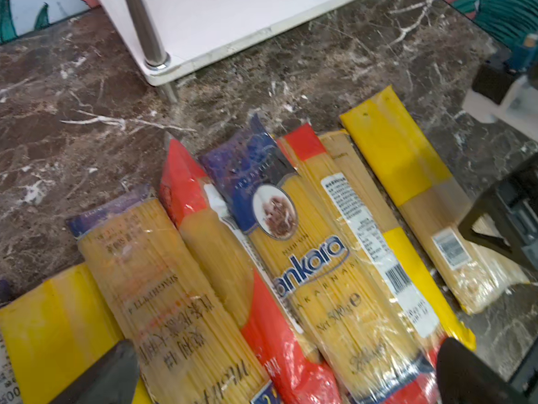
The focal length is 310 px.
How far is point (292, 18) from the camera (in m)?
0.427
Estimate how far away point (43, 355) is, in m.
0.257
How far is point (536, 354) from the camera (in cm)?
32.2
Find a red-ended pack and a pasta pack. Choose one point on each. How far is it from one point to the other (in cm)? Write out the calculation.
Red-ended pack: at (304, 379), depth: about 24.7 cm
Pasta pack: at (322, 280), depth: about 27.1 cm
Gap in the image plane: about 6.9 cm
Depth gap = 27.1 - 24.7 = 2.4 cm
Total distance = sqrt(gap in the image plane^2 + depth gap^2) = sqrt(6.9^2 + 2.4^2) = 7.3 cm
